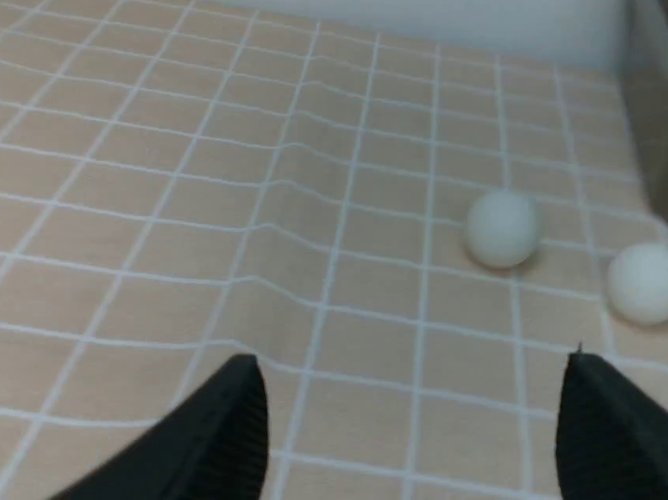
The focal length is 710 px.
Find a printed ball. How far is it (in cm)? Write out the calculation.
Position in the image: (504, 218)
Opposite edges: (502, 190), (502, 268)
Size in the image = 268 - 190 = 78 px
Physical size ≈ 3.9 cm
Depth = focal length · physical size / size in the image = 710 · 3.9 / 78 = 35.5 cm
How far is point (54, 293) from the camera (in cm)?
30.2
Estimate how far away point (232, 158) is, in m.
0.398
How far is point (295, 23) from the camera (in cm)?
54.0
